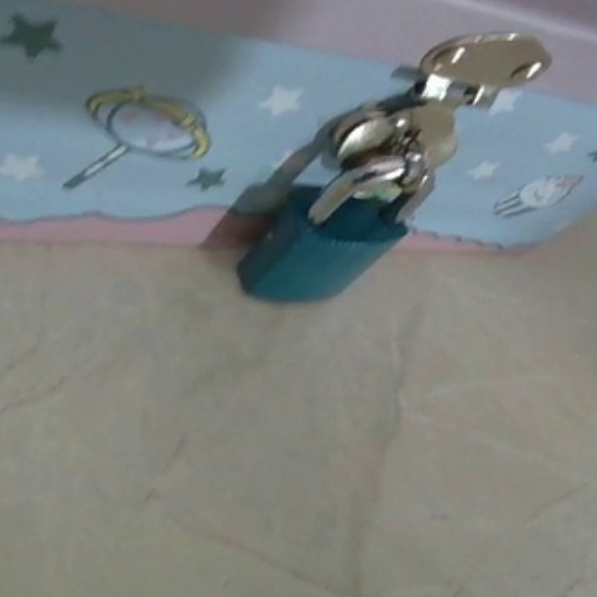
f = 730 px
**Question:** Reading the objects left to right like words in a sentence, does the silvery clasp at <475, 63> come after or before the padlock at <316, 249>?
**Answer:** after

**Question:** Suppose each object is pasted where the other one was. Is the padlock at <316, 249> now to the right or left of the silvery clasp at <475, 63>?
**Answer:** right

